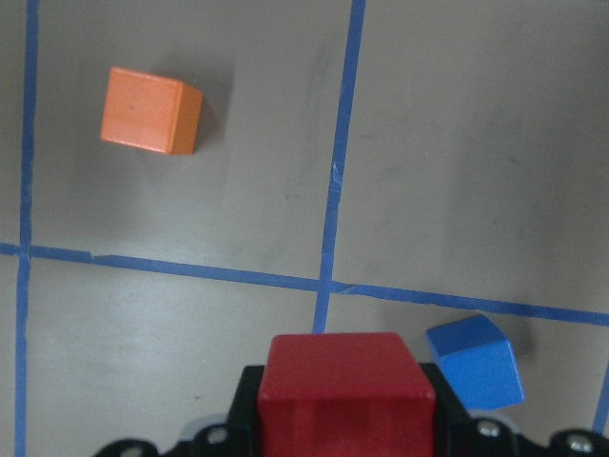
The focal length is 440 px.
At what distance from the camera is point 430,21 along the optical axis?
0.319 metres

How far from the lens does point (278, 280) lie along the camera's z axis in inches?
13.89

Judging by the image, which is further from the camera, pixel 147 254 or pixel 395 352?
pixel 147 254

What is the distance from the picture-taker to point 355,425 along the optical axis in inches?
4.95

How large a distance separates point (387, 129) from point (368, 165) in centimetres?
3.0

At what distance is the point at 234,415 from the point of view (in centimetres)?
12.1

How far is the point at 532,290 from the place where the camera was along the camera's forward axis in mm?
345

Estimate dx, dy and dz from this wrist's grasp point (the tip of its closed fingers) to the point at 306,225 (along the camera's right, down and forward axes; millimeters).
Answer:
(-13, -60, 186)

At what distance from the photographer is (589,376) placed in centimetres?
35.3

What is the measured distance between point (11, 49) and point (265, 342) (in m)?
0.302

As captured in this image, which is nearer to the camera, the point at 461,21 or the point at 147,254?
the point at 461,21

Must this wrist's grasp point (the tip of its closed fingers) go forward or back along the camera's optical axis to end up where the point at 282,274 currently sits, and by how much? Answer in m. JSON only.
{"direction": "forward", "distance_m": 0.192}

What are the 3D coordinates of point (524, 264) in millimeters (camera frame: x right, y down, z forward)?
(167, 30, 342)

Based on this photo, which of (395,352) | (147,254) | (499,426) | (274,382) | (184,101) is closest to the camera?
(499,426)

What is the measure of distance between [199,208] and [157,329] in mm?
108

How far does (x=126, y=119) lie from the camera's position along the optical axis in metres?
0.291

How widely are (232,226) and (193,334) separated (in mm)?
97

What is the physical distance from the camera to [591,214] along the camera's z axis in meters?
0.335

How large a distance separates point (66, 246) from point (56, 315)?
6.0 cm

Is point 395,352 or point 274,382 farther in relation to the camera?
point 395,352

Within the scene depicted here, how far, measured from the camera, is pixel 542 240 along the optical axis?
33.9 centimetres

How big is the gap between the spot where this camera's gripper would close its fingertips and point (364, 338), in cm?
2.1

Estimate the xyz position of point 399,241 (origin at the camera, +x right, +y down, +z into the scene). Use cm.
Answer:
(7.0, 1.2, 34.4)

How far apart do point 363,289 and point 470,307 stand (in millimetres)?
86

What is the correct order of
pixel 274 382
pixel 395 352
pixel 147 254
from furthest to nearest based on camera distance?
pixel 147 254 > pixel 395 352 > pixel 274 382

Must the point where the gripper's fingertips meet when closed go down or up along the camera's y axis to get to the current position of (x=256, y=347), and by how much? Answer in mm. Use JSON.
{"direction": "down", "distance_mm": 41}

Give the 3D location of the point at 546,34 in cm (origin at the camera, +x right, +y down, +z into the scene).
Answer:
(17.2, -13.8, 31.8)
